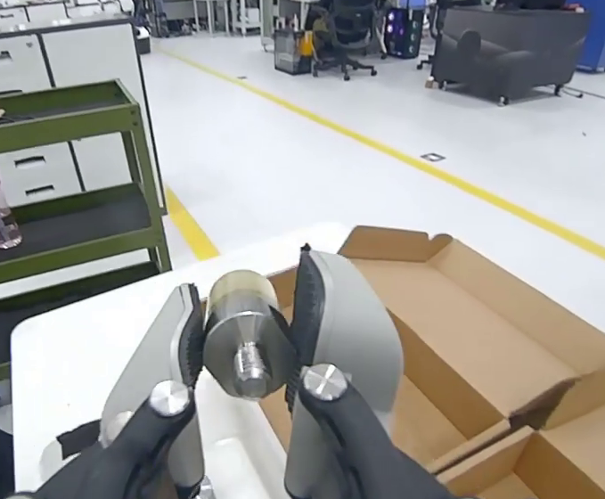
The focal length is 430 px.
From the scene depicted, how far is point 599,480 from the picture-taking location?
1.153 feet

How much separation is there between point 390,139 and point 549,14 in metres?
1.52

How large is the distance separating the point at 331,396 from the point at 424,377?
1.457ft

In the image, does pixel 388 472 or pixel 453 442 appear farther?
pixel 453 442

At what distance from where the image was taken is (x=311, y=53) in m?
4.43

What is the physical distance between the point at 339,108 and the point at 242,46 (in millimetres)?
3030

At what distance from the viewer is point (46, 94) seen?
113.4 centimetres

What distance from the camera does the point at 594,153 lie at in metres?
2.61

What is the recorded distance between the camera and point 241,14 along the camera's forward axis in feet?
19.36

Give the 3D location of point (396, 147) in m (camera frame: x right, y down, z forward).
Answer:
(0.560, -0.634, 2.759)

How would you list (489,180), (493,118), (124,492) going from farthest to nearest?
(493,118) → (489,180) → (124,492)

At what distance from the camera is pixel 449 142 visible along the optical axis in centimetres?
282.1

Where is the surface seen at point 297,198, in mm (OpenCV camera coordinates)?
(-48, -263, 2231)

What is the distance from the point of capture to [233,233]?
197.4 cm

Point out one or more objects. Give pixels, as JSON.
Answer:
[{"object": "green cart", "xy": [0, 190]}]

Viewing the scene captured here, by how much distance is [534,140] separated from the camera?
9.217 feet

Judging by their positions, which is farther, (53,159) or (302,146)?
(302,146)

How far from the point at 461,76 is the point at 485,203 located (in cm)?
196.2
